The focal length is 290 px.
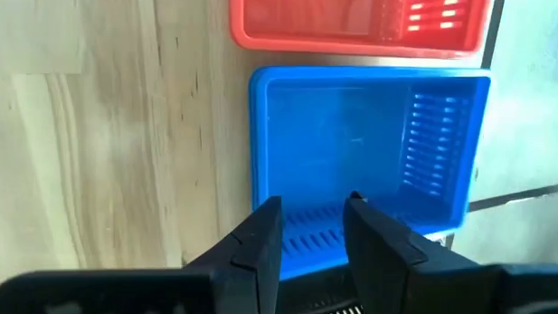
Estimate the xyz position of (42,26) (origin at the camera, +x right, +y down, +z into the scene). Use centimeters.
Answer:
(-15.1, -8.3, 19.0)

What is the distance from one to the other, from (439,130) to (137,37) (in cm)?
25.5

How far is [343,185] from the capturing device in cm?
30.2

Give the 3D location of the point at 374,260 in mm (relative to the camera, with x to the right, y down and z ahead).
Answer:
(25, 27, 76)

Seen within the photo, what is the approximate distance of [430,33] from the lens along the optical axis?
208mm

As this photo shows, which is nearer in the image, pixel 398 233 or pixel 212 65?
pixel 398 233

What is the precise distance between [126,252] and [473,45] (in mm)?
305

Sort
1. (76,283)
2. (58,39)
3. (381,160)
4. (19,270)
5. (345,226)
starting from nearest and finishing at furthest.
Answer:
(76,283), (345,226), (58,39), (19,270), (381,160)

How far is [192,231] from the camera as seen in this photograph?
0.268 metres

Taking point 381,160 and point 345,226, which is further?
point 381,160

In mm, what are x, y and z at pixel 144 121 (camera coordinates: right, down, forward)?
(-103, -27, 228)

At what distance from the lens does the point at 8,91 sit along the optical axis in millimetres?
193

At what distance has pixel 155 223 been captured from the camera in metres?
0.253

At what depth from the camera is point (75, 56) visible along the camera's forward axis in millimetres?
200

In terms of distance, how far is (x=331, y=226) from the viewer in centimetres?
26.8

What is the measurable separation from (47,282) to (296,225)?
0.243m

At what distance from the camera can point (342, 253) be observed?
23.0 centimetres

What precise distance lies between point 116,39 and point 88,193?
0.117 metres

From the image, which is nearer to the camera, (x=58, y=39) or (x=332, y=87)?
(x=58, y=39)

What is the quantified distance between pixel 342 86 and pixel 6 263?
0.302m

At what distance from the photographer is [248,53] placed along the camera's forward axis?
241 millimetres

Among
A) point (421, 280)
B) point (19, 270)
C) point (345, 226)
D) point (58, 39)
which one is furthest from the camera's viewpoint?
point (19, 270)

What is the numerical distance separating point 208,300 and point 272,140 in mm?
234
